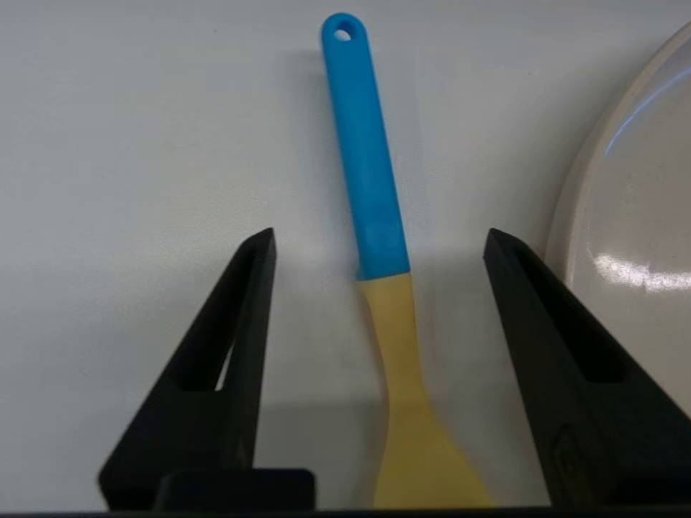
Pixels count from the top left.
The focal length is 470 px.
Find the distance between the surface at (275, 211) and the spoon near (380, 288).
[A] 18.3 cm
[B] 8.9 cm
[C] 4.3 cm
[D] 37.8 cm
C

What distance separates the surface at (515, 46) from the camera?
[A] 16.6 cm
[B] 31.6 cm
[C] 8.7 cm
A

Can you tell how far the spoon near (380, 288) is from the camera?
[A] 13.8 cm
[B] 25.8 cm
A

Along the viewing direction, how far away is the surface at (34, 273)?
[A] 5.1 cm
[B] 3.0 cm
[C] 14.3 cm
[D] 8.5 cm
C

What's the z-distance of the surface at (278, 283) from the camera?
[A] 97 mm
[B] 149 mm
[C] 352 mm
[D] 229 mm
B

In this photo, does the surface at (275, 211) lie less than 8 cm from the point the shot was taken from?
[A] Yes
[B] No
B

